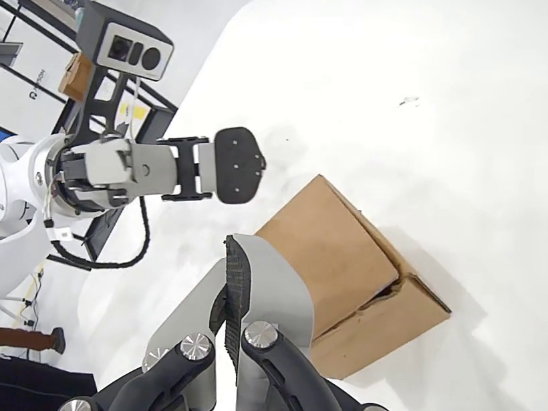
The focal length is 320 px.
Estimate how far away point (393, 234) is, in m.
0.225
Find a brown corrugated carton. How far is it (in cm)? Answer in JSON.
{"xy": [371, 300], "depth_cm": 15.0}
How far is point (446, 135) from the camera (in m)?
0.216
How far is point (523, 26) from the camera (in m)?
0.197
